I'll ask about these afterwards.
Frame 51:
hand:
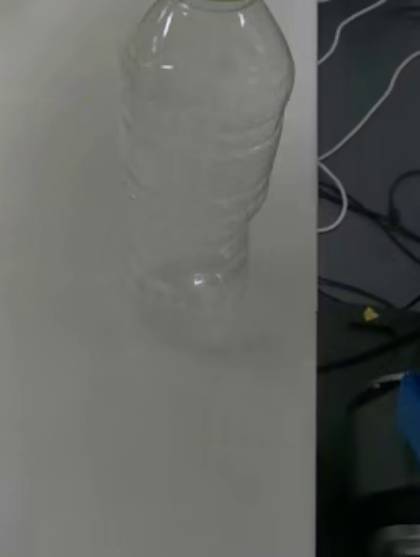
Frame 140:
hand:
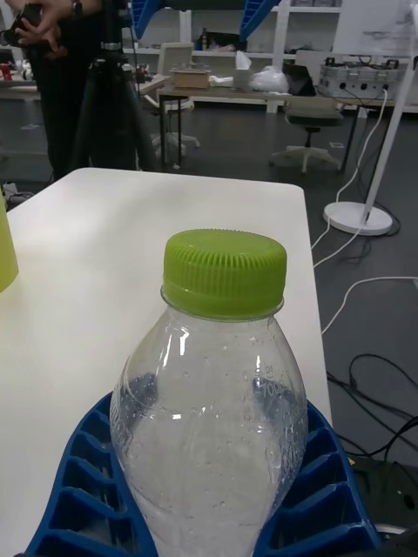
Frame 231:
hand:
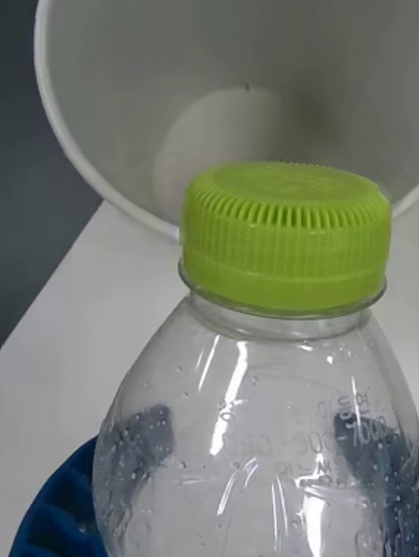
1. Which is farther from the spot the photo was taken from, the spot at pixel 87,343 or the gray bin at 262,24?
spot at pixel 87,343
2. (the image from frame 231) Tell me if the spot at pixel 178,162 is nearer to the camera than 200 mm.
no
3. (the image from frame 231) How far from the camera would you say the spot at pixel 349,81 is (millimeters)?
412
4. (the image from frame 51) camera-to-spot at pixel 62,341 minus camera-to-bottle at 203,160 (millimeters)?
104
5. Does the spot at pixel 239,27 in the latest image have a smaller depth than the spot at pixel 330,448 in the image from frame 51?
yes
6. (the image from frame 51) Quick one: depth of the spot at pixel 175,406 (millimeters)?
318
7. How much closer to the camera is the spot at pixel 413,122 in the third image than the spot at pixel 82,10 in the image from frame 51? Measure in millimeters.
209
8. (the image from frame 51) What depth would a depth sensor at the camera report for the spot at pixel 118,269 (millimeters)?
365
